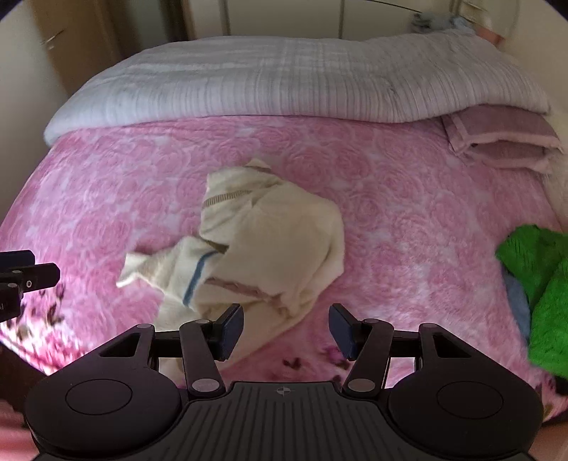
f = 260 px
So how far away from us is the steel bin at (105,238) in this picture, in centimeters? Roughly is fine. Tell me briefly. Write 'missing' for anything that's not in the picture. missing
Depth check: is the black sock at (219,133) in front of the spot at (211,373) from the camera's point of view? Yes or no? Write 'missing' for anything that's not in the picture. missing
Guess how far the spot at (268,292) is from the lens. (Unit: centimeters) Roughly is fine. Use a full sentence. The camera sees the spot at (268,292) at a depth of 38 cm.
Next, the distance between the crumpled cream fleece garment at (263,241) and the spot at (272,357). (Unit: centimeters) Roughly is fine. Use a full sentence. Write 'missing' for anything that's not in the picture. Measured point to point, the crumpled cream fleece garment at (263,241) and the spot at (272,357) are 19 cm apart.
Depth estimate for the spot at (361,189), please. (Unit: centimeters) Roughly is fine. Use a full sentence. The distance from the camera to the spot at (361,189) is 58 cm.
